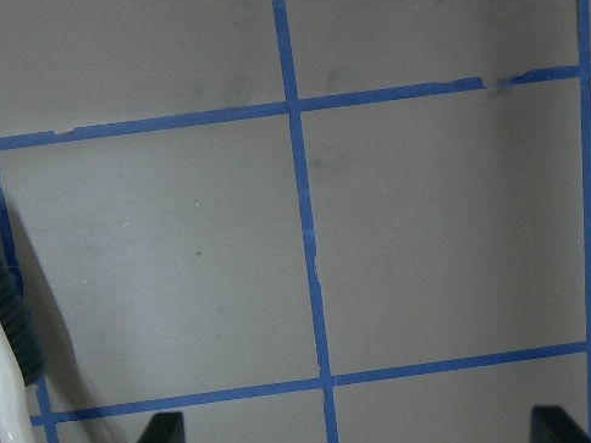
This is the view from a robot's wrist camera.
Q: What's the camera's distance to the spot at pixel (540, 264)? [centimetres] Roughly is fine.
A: 48 centimetres
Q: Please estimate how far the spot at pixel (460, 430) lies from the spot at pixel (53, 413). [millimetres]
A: 361 millimetres
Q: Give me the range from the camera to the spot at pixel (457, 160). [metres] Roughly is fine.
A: 0.46 metres
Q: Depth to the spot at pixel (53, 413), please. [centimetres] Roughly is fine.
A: 50 centimetres
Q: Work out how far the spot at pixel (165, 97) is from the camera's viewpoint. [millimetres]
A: 448 millimetres
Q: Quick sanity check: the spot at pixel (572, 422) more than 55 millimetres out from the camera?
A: yes
